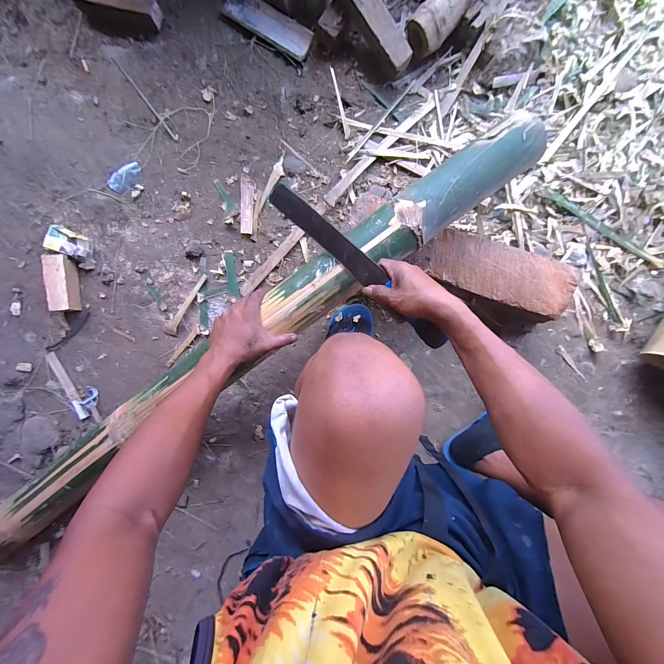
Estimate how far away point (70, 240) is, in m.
0.65
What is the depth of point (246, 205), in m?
0.68
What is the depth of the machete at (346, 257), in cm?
44.4
